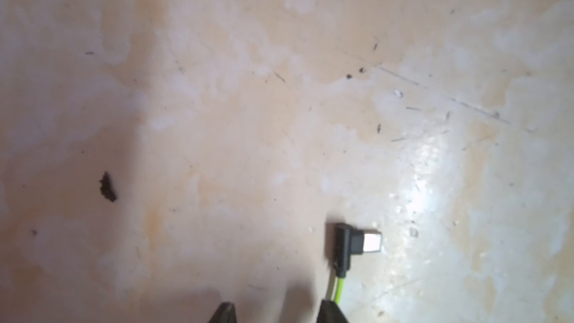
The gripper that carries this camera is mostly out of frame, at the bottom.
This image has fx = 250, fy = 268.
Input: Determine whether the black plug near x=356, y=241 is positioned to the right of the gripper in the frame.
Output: yes
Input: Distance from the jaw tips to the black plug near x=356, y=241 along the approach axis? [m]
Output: 0.016 m more.
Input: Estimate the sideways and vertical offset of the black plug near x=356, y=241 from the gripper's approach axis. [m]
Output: It's 0.032 m right and 0.021 m up in the gripper's frame.
